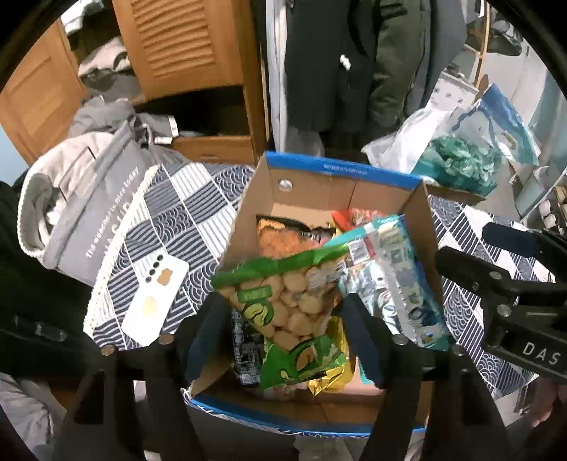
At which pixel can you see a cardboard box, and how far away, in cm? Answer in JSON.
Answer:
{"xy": [319, 192], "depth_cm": 32.0}

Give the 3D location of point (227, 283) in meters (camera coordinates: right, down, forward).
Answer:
(-0.031, 0.025, 0.119)

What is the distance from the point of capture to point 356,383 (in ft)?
0.745

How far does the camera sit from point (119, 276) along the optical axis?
31.0cm

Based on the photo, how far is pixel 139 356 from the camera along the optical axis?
0.063 m

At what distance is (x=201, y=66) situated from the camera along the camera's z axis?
0.444 m

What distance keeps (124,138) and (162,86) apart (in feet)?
1.062

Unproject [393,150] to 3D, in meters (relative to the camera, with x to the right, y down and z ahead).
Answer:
(0.263, -0.209, 0.435)

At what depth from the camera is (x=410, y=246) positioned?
196 millimetres

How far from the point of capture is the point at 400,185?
0.867 ft

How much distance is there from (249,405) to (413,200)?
0.325 meters

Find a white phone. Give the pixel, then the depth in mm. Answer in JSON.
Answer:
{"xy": [156, 298], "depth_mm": 296}

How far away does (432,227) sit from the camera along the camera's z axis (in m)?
0.211

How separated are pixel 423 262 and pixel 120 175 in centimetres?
55.8

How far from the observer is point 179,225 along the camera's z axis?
1.185 ft

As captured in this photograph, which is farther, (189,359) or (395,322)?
(395,322)

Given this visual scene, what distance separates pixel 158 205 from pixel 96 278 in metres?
0.197

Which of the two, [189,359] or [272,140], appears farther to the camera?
[272,140]

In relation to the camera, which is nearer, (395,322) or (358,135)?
(395,322)

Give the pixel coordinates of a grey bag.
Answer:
(89, 199)
